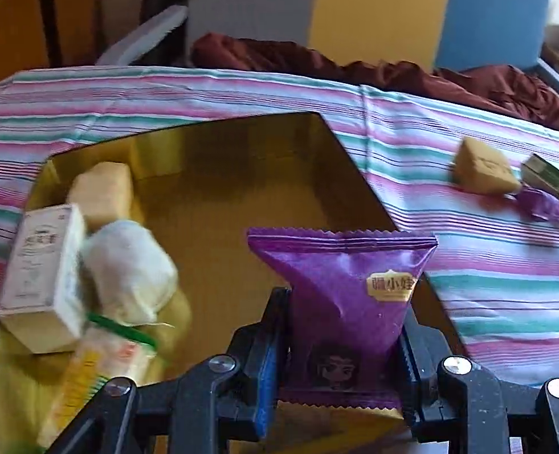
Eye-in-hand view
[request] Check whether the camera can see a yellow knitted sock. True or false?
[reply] false
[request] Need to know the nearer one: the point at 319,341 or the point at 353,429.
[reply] the point at 319,341
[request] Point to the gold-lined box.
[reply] 248,171
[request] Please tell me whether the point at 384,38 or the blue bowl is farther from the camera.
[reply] not in view
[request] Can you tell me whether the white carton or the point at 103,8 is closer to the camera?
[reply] the white carton
